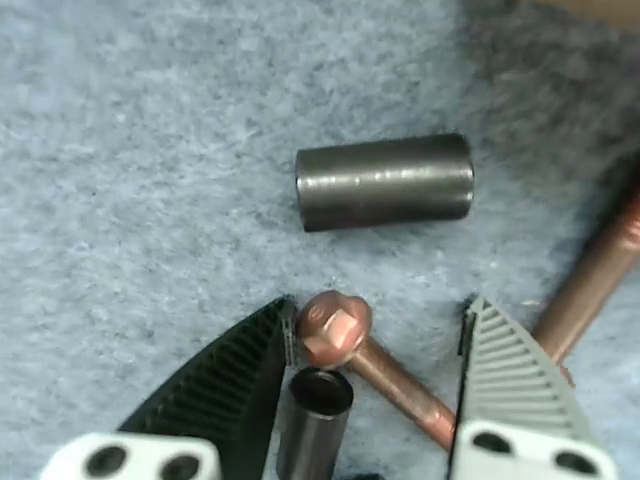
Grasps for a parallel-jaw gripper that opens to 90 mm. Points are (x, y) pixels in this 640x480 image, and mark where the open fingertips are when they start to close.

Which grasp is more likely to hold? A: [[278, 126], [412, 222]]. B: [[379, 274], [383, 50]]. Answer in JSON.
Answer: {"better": "B", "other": "finger_hits_object"}

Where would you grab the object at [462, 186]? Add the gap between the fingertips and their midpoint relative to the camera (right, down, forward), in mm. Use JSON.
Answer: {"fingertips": [[373, 75], [386, 257]], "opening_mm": 41, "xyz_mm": [13, -14, 98]}

